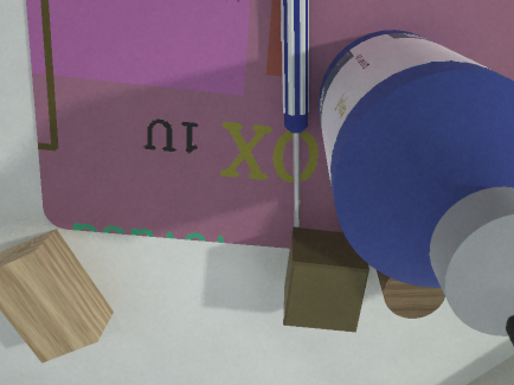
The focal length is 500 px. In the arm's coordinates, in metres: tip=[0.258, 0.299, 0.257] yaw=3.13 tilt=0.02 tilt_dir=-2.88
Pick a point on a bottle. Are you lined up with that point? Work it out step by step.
Bottle: pixel (449, 177)
Going straight down, the gripper lands at: (279, 92)
Offset right in the picture ~ 0.045 m
Offset up in the picture ~ 0.009 m, ignoring height (the point only appears below the landing spot because of the viewpoint)
Picture right, in the arm's axes = (cos(yaw), sin(yaw)) = (cos(3.13), sin(3.13)) = (-1.000, 0.012)
Picture up, in the arm's axes = (-sin(yaw), cos(yaw)) = (-0.012, -1.000)
Move = offset right * picture right + offset up * picture up = 0.045 * (-1.000, 0.012) + 0.009 * (-0.012, -1.000) = (-0.045, -0.008) m
Target = tip + move = (0.258, 0.299) + (-0.045, -0.008) = (0.213, 0.291) m
Length of the move = sqrt((-0.045)**2 + (-0.008)**2) = 0.046 m
Lined up (within 0.02 m)? 0.046 >= 0.02, so no
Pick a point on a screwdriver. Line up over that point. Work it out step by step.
Screwdriver: pixel (295, 58)
Going straight down, the gripper lands at: (279, 92)
Offset right in the picture ~ 0.009 m
Offset up in the picture ~ 0.018 m
Picture right, in the arm's axes = (cos(yaw), sin(yaw)) = (cos(3.13), sin(3.13)) = (-1.000, 0.012)
Picture up, in the arm's axes = (-sin(yaw), cos(yaw)) = (-0.012, -1.000)
Move = offset right * picture right + offset up * picture up = 0.009 * (-1.000, 0.012) + 0.018 * (-0.012, -1.000) = (-0.009, -0.018) m
Target = tip + move = (0.258, 0.299) + (-0.009, -0.018) = (0.249, 0.281) m
Length of the move = sqrt((-0.009)**2 + (-0.018)**2) = 0.02012 m
Lined up before the move (within 0.02 m)? 0.02012 >= 0.02, so no
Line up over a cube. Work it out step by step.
Cube: pixel (323, 281)
Going straight down, the gripper lands at: (279, 92)
Offset right in the picture ~ 0.021 m
Offset up in the picture ~ -0.084 m
Picture right, in the arm's axes = (cos(yaw), sin(yaw)) = (cos(3.13), sin(3.13)) = (-1.000, 0.012)
Picture up, in the arm's axes = (-sin(yaw), cos(yaw)) = (-0.012, -1.000)
Move = offset right * picture right + offset up * picture up = 0.021 * (-1.000, 0.012) + (-0.084) * (-0.012, -1.000) = (-0.020, 0.084) m
Target = tip + move = (0.258, 0.299) + (-0.020, 0.084) = (0.238, 0.383) m
Length of the move = sqrt((-0.020)**2 + 0.084**2) = 0.086 m
Lined up before the move (within 0.02 m)? 0.086 >= 0.02, so no
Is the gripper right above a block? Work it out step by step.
Block: pixel (46, 296)
Going straight down, the gripper lands at: (279, 92)
Offset right in the picture ~ -0.120 m
Offset up in the picture ~ -0.099 m
Picture right, in the arm's axes = (cos(yaw), sin(yaw)) = (cos(3.13), sin(3.13)) = (-1.000, 0.012)
Picture up, in the arm's axes = (-sin(yaw), cos(yaw)) = (-0.012, -1.000)
Move = offset right * picture right + offset up * picture up = -0.120 * (-1.000, 0.012) + (-0.099) * (-0.012, -1.000) = (0.121, 0.098) m
Target = tip + move = (0.258, 0.299) + (0.121, 0.098) = (0.379, 0.397) m
Length of the move = sqrt(0.121**2 + 0.098**2) = 0.156 m
Lined up (within 0.02 m)? 0.156 >= 0.02, so no
